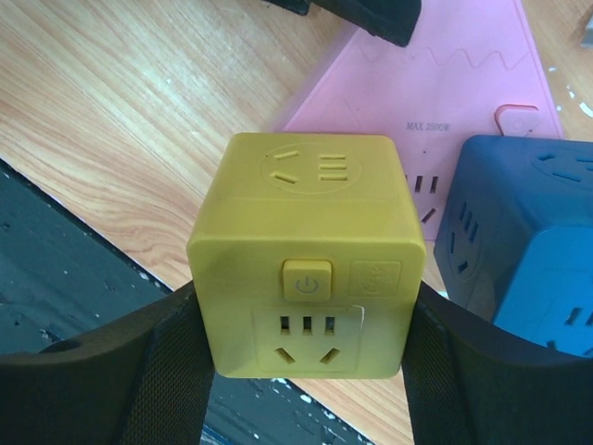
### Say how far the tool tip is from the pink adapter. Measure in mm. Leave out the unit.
80

